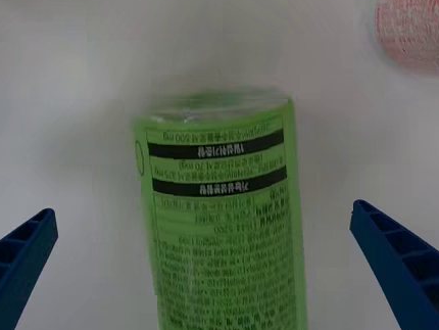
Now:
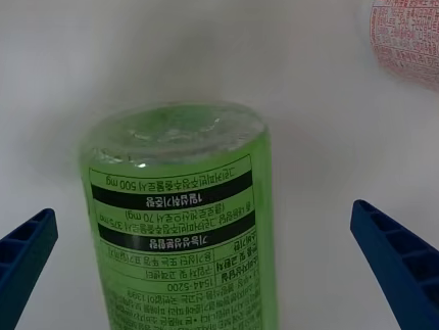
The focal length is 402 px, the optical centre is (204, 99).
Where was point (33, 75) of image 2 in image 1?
[85, 66]
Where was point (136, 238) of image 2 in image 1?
[188, 186]
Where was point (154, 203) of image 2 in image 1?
[205, 153]
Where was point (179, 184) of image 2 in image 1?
[225, 135]
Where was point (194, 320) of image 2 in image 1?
[237, 261]
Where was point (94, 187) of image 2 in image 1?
[151, 145]
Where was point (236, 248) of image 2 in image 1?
[271, 196]
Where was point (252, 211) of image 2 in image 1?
[284, 166]
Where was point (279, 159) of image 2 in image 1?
[299, 143]
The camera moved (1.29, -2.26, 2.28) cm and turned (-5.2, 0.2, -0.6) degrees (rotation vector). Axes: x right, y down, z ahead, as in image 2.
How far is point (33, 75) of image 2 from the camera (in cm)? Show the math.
Same point in image 1: (85, 66)
Lens distortion: small
Without the rotation = (85, 66) rotated by (5.2, -0.2, 0.6) degrees = (83, 28)
Disparity in x = 83 − 33 = 50 px
Pixels from centre = 83 − 204 = -121 px
Depth = (focal length × move right − pixels from centre × move ahead) ÷ disparity = (402 × 1.29 − (-121) × 2.28) ÷ 50 = (518.58 − (-275.88)) ÷ 50 = 794.46 ÷ 50 = 15.9 cm
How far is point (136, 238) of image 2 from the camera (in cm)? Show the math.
Same point in image 1: (188, 186)
Lens distortion: small
Without the rotation = (188, 186) rotated by (5.2, -0.2, 0.6) degrees = (186, 148)
Disparity in y = 148 − 238 = -90 px
Pixels from centre = 148 − 99 = 49 px
Depth = (focal length × move down − pixels from centre × move ahead) ÷ disparity = (402 × (-2.26) − 49 × 2.28) ÷ (-90) = (-908.52 − 111.72) ÷ (-90) = -1020.24 ÷ (-90) = 11.3 cm
